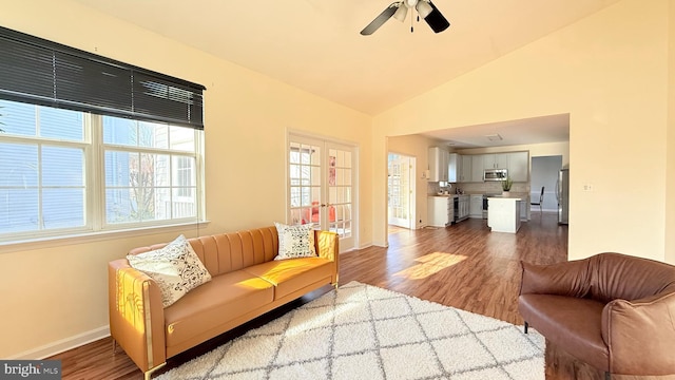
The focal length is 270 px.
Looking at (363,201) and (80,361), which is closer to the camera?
(80,361)

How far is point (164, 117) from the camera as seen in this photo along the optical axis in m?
2.64

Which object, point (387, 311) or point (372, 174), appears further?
point (372, 174)

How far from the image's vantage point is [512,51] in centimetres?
394

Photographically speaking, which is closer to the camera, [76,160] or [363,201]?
[76,160]

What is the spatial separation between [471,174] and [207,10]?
29.6ft

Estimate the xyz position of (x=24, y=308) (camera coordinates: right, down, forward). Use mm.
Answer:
(-2276, 863, 1981)

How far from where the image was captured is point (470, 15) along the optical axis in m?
3.01

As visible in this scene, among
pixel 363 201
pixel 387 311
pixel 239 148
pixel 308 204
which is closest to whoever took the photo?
pixel 387 311

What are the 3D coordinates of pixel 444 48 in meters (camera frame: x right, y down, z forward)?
(1.40, -1.85, 3.56)

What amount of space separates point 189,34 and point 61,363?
2914 mm

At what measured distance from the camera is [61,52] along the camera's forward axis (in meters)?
2.07

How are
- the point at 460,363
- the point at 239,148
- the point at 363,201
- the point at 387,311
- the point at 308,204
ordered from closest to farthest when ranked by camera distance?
1. the point at 460,363
2. the point at 387,311
3. the point at 239,148
4. the point at 308,204
5. the point at 363,201

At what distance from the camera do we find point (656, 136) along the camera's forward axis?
123 inches

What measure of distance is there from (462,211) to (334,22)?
25.5ft

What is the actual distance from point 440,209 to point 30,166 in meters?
7.87

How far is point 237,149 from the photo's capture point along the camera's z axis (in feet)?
10.7

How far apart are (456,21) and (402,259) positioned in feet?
11.2

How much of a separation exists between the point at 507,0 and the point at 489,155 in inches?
270

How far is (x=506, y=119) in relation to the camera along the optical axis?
13.1 feet

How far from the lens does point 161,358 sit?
1.76 meters

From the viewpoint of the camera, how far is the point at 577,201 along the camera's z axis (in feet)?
11.7

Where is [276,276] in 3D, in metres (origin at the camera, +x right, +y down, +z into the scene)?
(-0.58, 0.82, 2.59)
